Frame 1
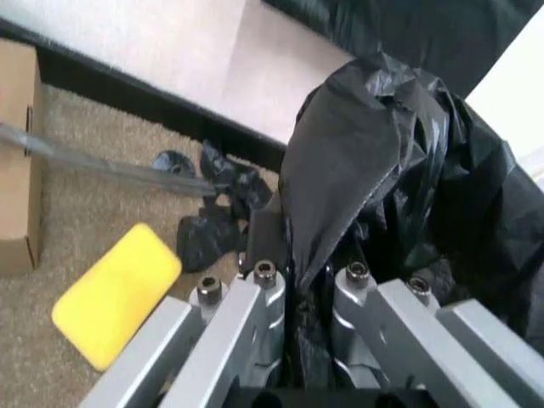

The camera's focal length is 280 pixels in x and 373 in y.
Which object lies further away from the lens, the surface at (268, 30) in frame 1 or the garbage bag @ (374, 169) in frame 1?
surface at (268, 30) in frame 1

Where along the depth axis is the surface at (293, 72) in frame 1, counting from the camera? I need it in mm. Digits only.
381

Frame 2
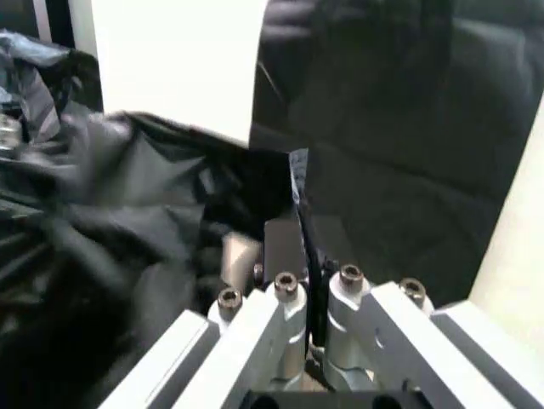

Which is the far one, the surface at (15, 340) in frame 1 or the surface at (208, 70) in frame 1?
surface at (208, 70) in frame 1

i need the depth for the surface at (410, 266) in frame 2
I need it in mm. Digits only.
332

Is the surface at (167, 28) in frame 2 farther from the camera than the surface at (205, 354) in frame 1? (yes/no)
yes

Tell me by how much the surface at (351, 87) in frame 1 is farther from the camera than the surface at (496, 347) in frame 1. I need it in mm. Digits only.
57

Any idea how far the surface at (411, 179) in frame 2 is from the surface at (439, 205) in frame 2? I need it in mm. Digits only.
35

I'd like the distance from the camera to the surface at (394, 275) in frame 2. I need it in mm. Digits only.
342

